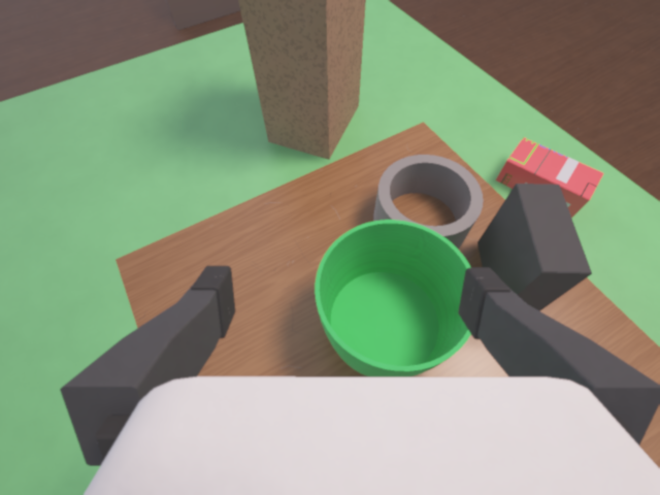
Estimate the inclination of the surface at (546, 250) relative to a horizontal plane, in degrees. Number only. 0
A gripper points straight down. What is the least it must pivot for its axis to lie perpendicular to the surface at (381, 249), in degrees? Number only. 84
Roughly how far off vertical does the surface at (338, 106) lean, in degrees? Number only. 0
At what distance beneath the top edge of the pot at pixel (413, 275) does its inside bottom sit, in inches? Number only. 2.9
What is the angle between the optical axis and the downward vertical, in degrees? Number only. 30
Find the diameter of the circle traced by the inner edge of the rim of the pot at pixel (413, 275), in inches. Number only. 4.4
